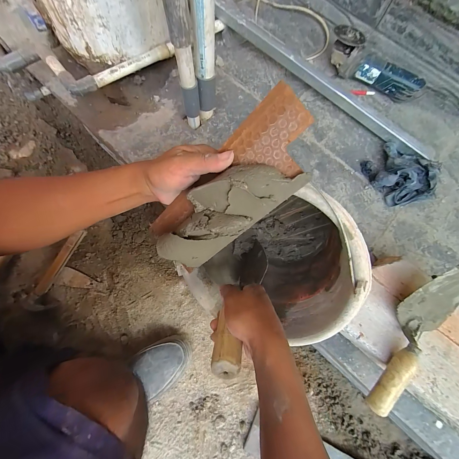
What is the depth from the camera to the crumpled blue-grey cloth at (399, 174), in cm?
57.3
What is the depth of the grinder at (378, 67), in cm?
63.3
